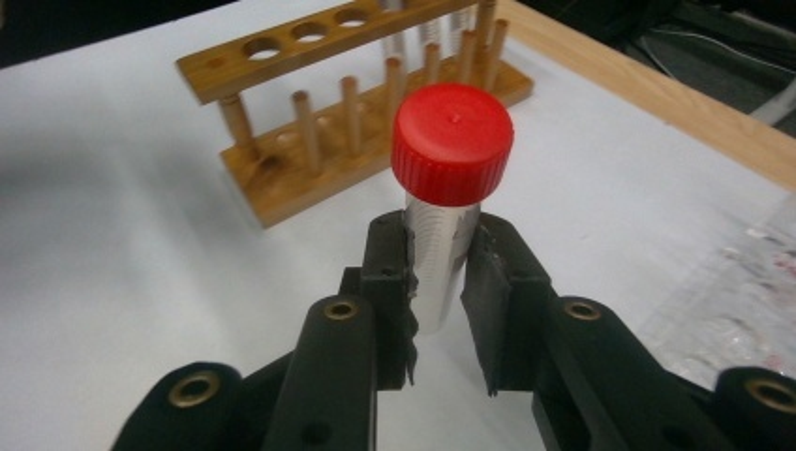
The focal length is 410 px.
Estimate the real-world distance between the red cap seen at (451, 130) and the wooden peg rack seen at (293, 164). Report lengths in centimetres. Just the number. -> 23.1
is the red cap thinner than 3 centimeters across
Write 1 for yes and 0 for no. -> 1
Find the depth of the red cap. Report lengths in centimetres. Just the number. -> 5.5
